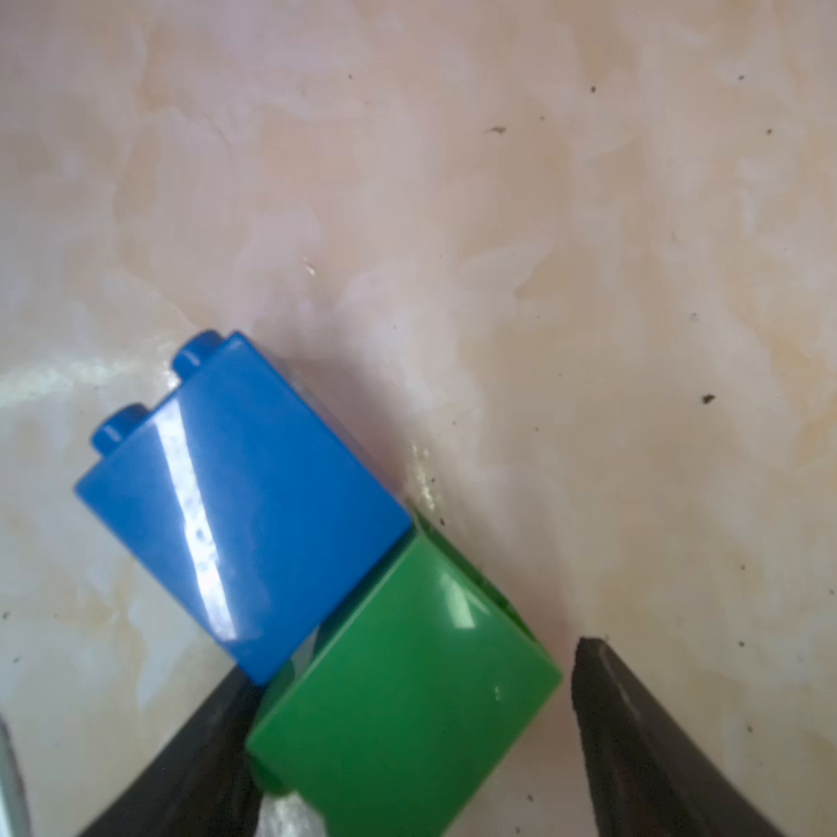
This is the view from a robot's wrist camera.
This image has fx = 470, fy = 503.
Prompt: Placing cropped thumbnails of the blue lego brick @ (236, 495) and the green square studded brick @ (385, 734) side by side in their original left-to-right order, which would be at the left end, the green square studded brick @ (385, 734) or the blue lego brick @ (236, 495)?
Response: the blue lego brick

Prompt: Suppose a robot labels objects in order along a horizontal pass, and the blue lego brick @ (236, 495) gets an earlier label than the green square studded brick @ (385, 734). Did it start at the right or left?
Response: left

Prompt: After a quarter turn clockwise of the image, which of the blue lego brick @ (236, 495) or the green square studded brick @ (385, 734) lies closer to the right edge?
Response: the blue lego brick

